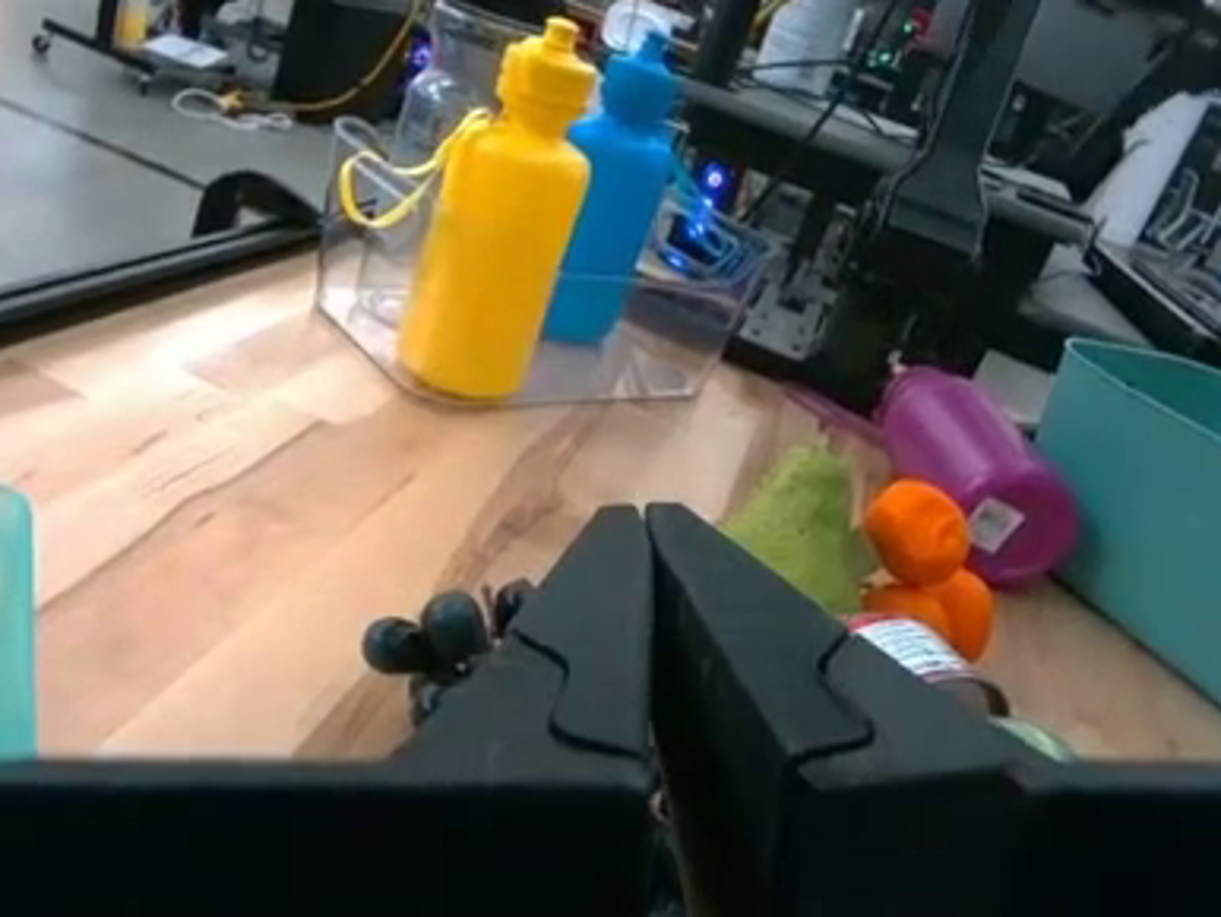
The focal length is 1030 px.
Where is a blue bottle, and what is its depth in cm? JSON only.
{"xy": [624, 134], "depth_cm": 59.7}
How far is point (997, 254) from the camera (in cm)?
99.1
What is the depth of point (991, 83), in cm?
65.2
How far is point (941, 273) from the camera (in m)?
0.697
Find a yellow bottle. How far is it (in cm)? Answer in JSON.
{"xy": [514, 191], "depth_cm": 48.2}
